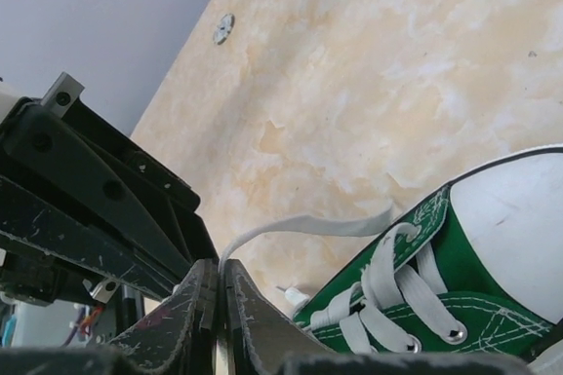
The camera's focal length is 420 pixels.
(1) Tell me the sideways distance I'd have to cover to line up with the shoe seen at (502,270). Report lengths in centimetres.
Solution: right: 10.2 cm
